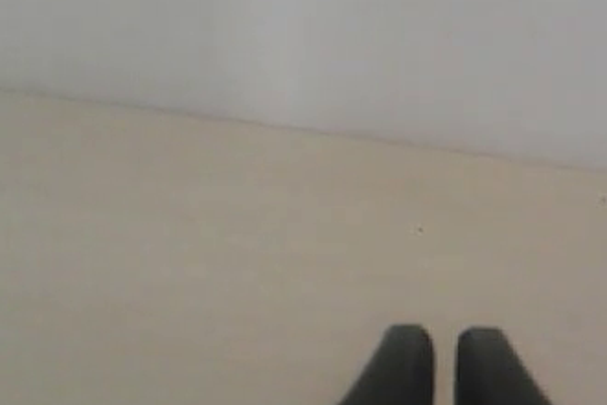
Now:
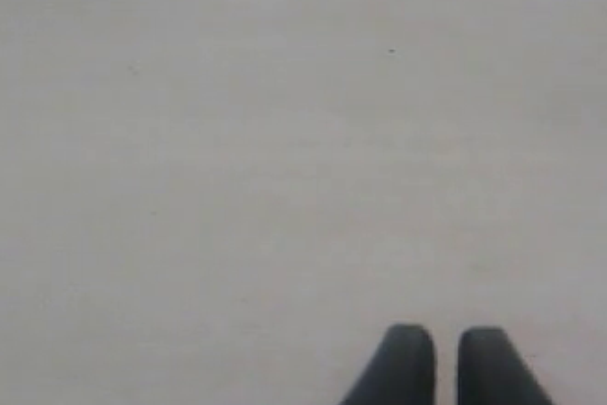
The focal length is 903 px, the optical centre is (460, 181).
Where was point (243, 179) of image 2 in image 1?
[265, 338]
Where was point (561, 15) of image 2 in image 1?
[587, 221]
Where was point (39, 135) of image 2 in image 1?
[78, 263]
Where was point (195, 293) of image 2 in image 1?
out of view
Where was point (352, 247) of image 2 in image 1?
out of view
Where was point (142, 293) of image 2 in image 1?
out of view
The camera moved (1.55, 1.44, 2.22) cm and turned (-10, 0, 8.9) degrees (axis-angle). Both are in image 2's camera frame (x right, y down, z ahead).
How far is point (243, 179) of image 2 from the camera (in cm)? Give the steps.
Match in image 1: (265, 338)
Lens distortion: small
With the camera's turn undone = (265, 338) rotated by (10, 0, -8.9) degrees = (282, 207)
Disparity in x = 282 - 243 = 39 px
Pixels from centre = 282 - 460 = -178 px
Depth = (focal length * move right - pixels from centre * move ahead) / disparity = (903 * 1.55 - (-178) * 2.22) / 39 = (1399.65 - (-395.16)) / 39 = 1794.81 / 39 = 46.0 cm
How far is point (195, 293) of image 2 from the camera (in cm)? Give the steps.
Match in image 1: out of view, so can't triangulate
Estimated depth: about 39.6 cm
